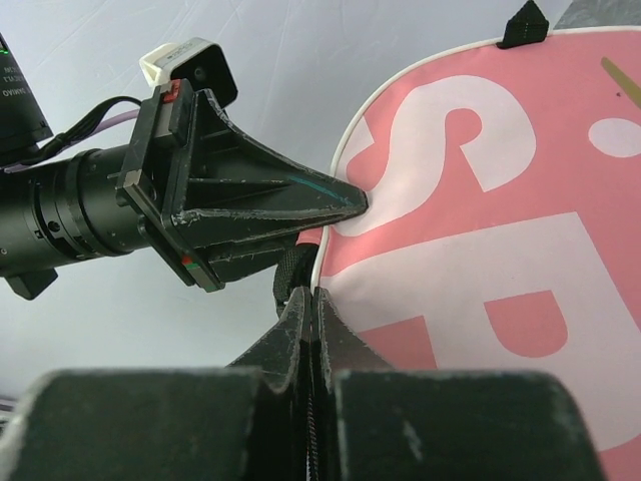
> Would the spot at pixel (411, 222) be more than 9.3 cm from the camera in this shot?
yes
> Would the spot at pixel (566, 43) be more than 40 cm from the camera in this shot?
no
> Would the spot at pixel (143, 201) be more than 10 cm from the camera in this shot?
yes
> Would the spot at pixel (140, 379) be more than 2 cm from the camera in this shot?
yes
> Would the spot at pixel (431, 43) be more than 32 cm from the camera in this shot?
yes
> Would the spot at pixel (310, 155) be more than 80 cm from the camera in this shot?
no
